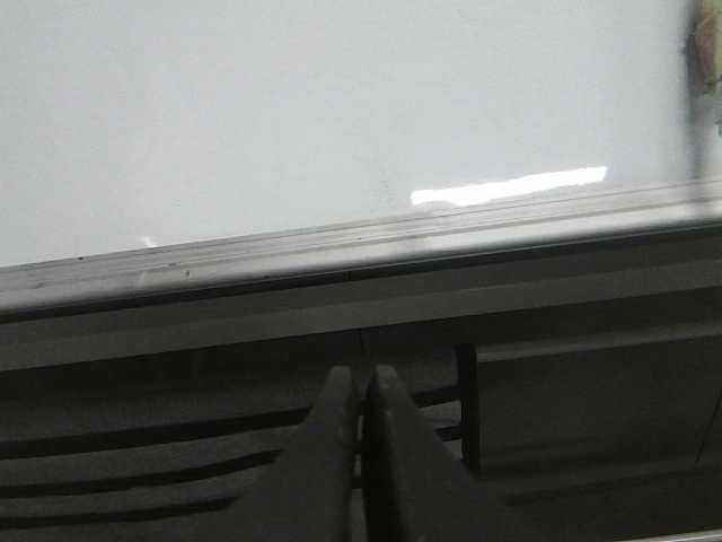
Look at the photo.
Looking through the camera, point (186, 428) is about 34.7 cm away.
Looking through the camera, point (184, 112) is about 25.0 cm away.
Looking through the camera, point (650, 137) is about 23.8 cm away.
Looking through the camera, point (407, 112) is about 24.5 cm away.
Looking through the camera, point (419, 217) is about 24.7 cm away.
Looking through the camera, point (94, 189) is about 25.4 cm away.
